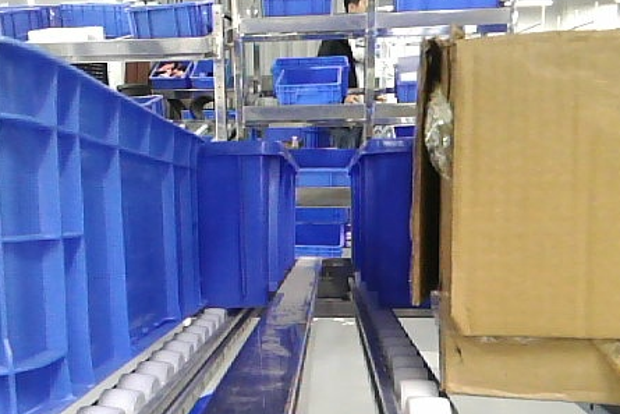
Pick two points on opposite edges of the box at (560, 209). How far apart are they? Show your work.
True span: about 18.8 cm
Opposite edges: (560, 32), (560, 397)
Span in the image = 397 - 32 = 365 px
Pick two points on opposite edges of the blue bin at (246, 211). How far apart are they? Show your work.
True span: about 16.5 cm
Opposite edges: (246, 142), (246, 305)
Span in the image = 305 - 142 = 163 px
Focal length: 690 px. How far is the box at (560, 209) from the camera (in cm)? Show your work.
Depth = focal length * true span / span in the image = 690 * 18.8 / 365 = 35.5 cm
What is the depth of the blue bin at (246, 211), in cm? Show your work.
Depth = focal length * true span / span in the image = 690 * 16.5 / 163 = 69.8 cm
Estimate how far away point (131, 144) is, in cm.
44.0
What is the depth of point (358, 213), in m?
0.85
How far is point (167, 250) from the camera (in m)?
0.54
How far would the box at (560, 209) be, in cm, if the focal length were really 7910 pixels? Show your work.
Depth = focal length * true span / span in the image = 7910 * 18.8 / 365 = 407.4 cm
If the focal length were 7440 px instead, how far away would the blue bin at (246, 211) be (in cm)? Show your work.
Depth = focal length * true span / span in the image = 7440 * 16.5 / 163 = 753.1 cm
